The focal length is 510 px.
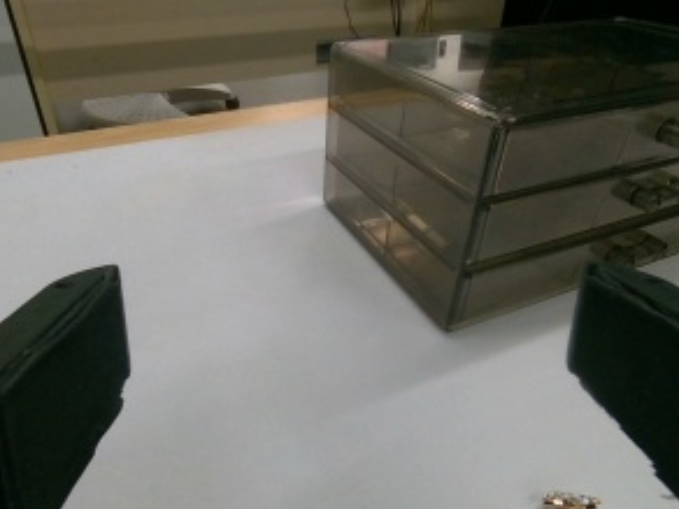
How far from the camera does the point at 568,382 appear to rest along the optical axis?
0.23 metres

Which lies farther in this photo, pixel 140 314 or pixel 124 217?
pixel 124 217

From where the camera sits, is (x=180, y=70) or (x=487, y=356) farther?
(x=180, y=70)

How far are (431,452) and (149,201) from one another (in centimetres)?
23.5

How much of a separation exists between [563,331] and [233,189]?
0.716 ft

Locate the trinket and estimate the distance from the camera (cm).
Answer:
(570,507), 17.5 cm

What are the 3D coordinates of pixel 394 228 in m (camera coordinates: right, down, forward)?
(0.027, -0.013, 0.262)

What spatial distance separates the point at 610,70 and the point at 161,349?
0.25 metres

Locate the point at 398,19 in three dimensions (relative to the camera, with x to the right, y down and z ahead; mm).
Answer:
(177, -718, 1560)

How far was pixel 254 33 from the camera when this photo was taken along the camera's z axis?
1387 millimetres

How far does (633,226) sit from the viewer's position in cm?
27.1

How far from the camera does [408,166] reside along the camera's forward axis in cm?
23.8

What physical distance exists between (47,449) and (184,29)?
1.43 meters

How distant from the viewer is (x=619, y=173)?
0.788ft

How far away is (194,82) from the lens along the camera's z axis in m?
1.38

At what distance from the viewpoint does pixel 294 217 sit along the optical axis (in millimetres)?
319

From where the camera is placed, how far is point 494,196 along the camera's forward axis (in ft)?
0.68
